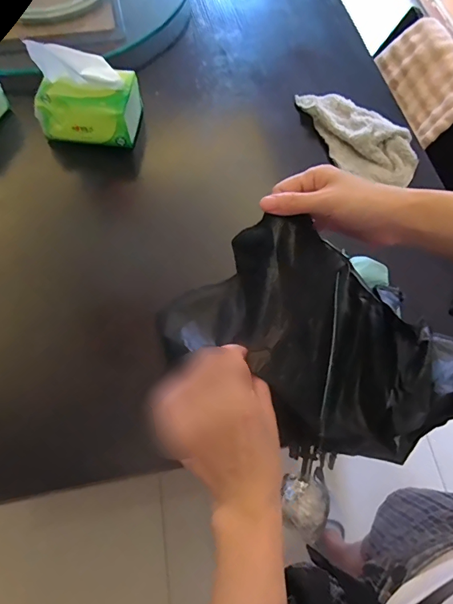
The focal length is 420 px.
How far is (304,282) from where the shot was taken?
1.198ft

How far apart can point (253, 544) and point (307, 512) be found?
0.458 feet

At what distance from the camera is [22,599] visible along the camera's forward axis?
4.620 ft

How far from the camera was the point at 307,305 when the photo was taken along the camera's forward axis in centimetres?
37.0

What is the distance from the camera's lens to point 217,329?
46.6 cm

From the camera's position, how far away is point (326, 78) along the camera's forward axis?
737 millimetres

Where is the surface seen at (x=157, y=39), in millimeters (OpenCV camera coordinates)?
(-126, -481, 762)

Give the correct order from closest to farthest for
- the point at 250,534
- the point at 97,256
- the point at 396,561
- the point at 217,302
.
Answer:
the point at 250,534 → the point at 396,561 → the point at 217,302 → the point at 97,256

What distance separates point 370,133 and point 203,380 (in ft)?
1.68

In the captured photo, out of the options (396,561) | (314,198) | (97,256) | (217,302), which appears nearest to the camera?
(314,198)

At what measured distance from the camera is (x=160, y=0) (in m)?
0.80

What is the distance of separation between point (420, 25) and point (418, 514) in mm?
880

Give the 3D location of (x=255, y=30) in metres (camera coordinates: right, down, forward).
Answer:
(0.058, -0.532, 0.816)

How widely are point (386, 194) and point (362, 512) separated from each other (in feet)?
3.51

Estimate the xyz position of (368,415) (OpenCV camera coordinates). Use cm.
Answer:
(13.2, 10.6, 38.7)

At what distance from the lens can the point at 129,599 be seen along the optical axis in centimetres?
150.6

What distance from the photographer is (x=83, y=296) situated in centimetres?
79.9

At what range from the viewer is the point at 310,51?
2.587 feet

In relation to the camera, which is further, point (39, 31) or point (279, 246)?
point (39, 31)

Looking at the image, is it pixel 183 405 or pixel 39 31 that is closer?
pixel 183 405

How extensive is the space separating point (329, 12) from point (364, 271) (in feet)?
2.15

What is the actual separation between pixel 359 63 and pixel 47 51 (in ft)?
1.76

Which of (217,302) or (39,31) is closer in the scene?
(217,302)
